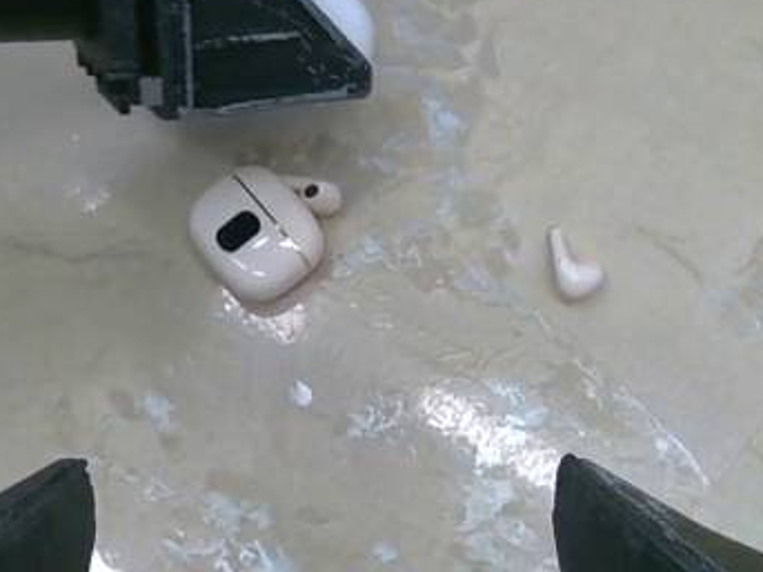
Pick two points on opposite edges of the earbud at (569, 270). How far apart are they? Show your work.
Real span ≈ 2.3 cm
Endpoints: (550, 252), (592, 292)
Span in the image = √((592 - 550)² + (292 - 252)²) = 58 px
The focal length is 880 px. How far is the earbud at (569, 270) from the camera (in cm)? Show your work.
Depth = focal length × real span / span in the image = 880 × 2.3 / 58 = 34.9 cm
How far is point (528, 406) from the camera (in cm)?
34.4
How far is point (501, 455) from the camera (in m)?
0.341
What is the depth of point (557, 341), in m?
0.348
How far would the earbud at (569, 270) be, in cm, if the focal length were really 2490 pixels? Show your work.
Depth = focal length × real span / span in the image = 2490 × 2.3 / 58 = 98.7 cm
